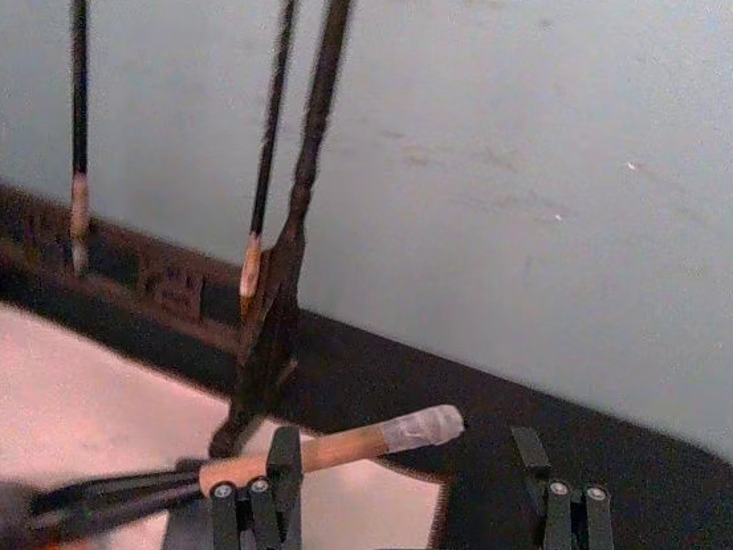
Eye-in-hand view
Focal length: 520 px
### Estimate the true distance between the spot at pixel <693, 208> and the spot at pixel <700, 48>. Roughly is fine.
4 inches

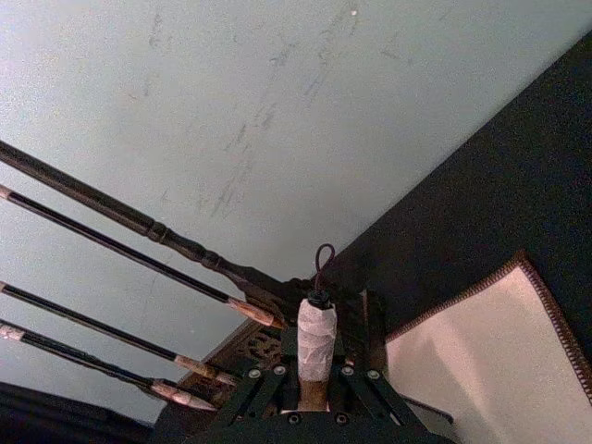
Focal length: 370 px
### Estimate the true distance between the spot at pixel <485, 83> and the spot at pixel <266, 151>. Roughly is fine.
8 inches

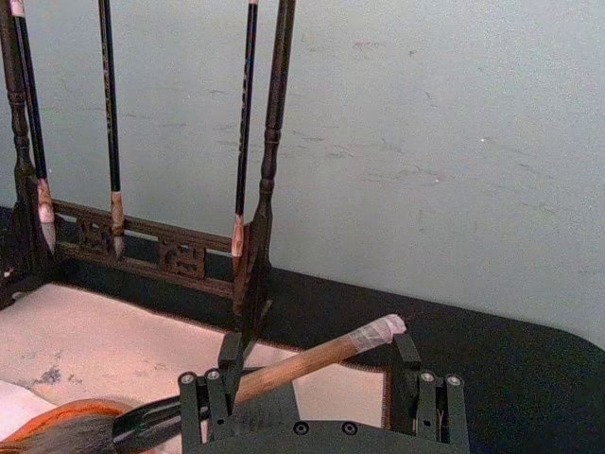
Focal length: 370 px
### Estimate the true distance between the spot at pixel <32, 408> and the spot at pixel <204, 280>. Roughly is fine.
6 inches

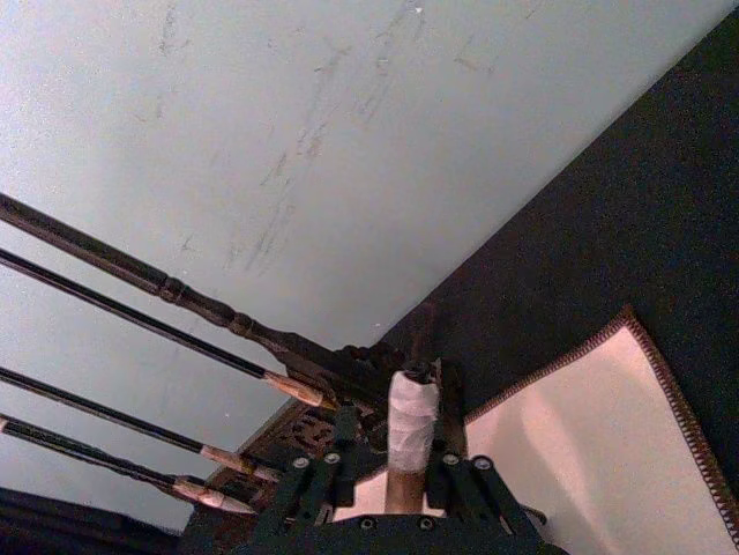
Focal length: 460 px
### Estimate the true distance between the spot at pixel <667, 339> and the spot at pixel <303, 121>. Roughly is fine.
11 inches

